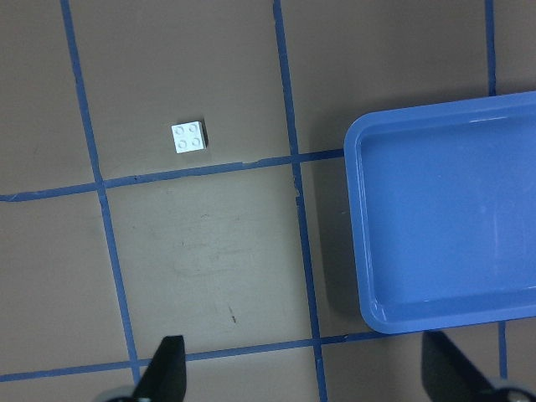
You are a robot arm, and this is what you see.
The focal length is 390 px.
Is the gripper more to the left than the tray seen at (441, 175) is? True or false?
True.
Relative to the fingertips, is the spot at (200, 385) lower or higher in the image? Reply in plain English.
The spot at (200, 385) is lower in the image.
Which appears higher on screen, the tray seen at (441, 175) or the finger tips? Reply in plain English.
In the photo, the tray seen at (441, 175) appears higher than the finger tips.
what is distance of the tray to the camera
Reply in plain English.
The tray sits 47.1 centimetres from the camera.
